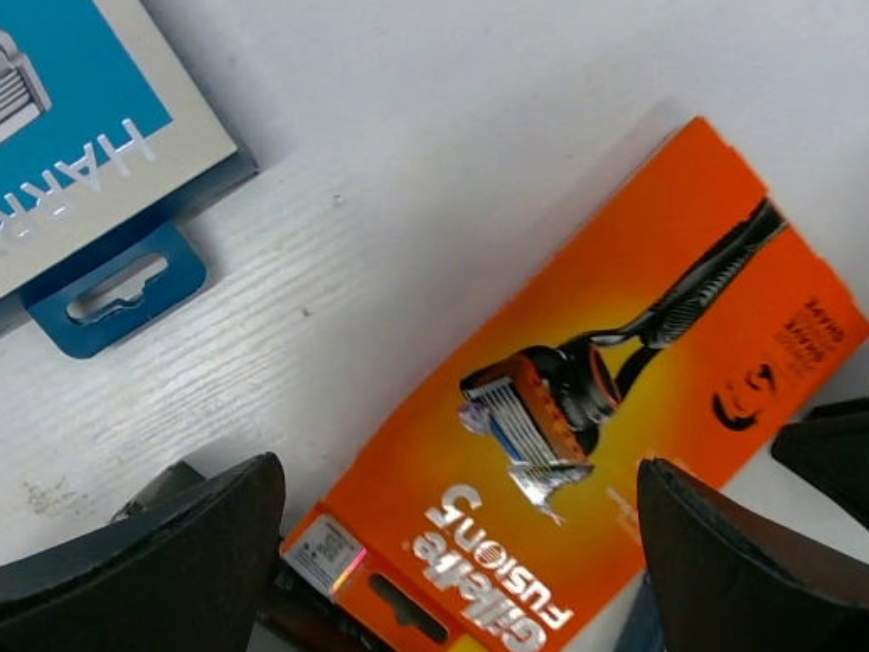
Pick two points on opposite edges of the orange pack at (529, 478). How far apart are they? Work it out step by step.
Physical span ≈ 19.2 cm
Endpoints: (376, 632), (785, 222)
Span in pixels = √((785 - 376)² + (632 - 222)²) = 579 px
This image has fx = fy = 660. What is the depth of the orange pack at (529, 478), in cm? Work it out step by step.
Depth = focal length · physical span / span in pixels = 660 · 19.2 / 579 = 21.9 cm
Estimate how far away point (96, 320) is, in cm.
20.1
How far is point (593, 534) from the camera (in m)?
0.23
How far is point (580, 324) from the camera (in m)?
0.21
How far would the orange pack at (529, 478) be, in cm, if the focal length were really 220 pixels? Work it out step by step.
Depth = focal length · physical span / span in pixels = 220 · 19.2 / 579 = 7.3 cm
